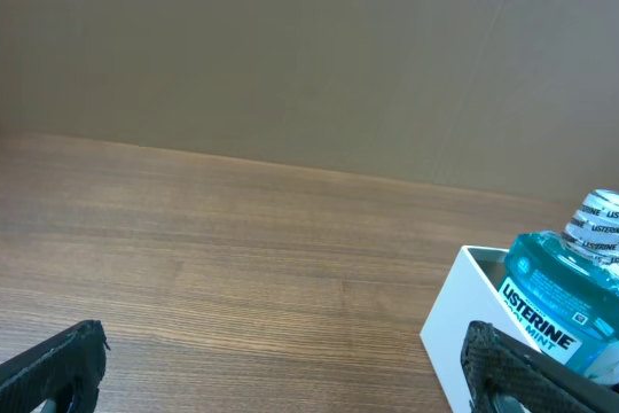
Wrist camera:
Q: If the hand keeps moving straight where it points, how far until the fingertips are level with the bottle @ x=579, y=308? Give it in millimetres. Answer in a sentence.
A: The remaining forward travel before the fingers are even with the bottle @ x=579, y=308 is 97mm.
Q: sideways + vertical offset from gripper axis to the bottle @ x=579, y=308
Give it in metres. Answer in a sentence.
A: To line the gripper up with the bottle @ x=579, y=308 in its own frame, it should move 0.172m right and 0.075m down.
